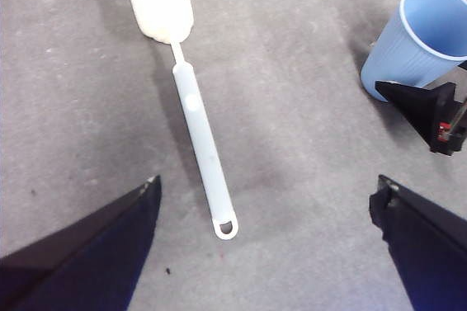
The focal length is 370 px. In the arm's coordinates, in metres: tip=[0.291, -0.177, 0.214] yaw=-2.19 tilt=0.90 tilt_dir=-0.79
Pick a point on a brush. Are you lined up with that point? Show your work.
Brush: pixel (196, 138)
Where the gripper would land, going straight down: (217, 268)
Offset right in the picture ≈ -0.027 m
Offset up in the picture ≈ 0.103 m
Picture right, in the arm's axes = (cos(yaw), sin(yaw)) = (cos(-2.19), sin(-2.19)) = (-0.580, -0.814)
Picture up, in the arm's axes = (-sin(yaw), cos(yaw)) = (0.814, -0.580)
Move = offset right * picture right + offset up * picture up = -0.027 * (-0.580, -0.814) + 0.103 * (0.814, -0.580) = (0.100, -0.038) m
Target = tip + move = (0.291, -0.177) + (0.100, -0.038) = (0.391, -0.215) m
Length of the move = sqrt(0.100^2 + (-0.038)^2) = 0.107 m
Lined up (within 0.02 m)? 0.107 >= 0.02, so no
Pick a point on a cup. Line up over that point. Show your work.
Cup: pixel (426, 30)
Where the gripper would land, going straight down: (217, 268)
Offset right in the picture ≈ 0.193 m
Offset up in the picture ≈ 0.222 m
Picture right, in the arm's axes = (cos(yaw), sin(yaw)) = (cos(-2.19), sin(-2.19)) = (-0.580, -0.814)
Picture up, in the arm's axes = (-sin(yaw), cos(yaw)) = (0.814, -0.580)
Move = offset right * picture right + offset up * picture up = 0.193 * (-0.580, -0.814) + 0.222 * (0.814, -0.580) = (0.069, -0.286) m
Target = tip + move = (0.291, -0.177) + (0.069, -0.286) = (0.360, -0.463) m
Length of the move = sqrt(0.069^2 + (-0.286)^2) = 0.294 m
Lined up before the move (within 0.02 m)? 0.294 >= 0.02, so no
